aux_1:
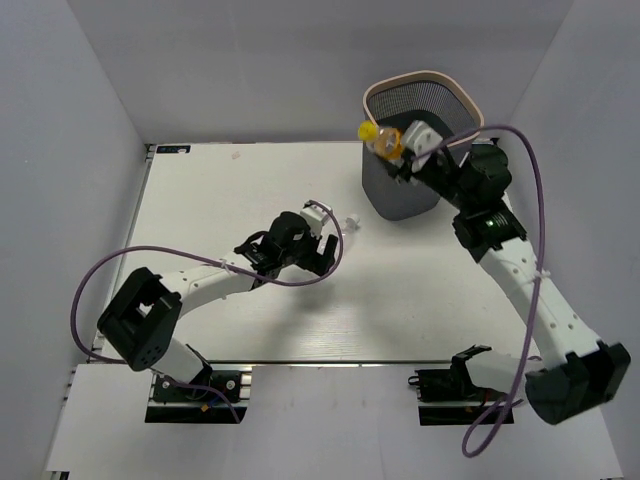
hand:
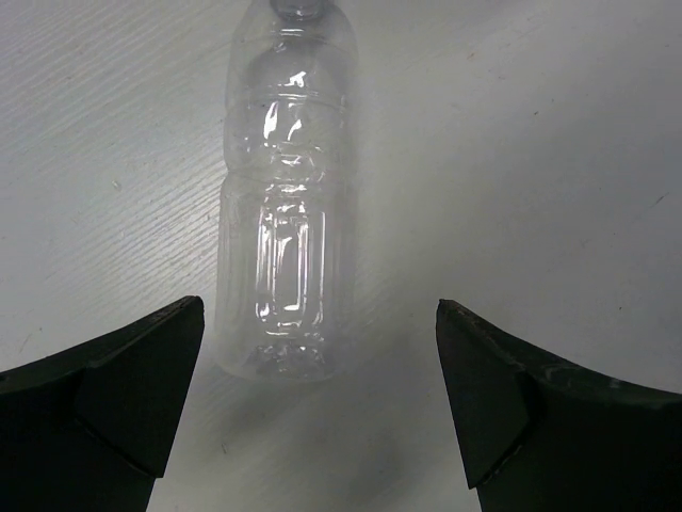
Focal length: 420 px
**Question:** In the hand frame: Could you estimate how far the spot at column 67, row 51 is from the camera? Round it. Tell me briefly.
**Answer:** Its depth is about 0.22 m.

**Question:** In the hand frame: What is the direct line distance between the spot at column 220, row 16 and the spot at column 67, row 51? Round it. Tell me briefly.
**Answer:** Just about 0.08 m.

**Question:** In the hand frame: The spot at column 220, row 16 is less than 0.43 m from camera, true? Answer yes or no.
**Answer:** Yes.

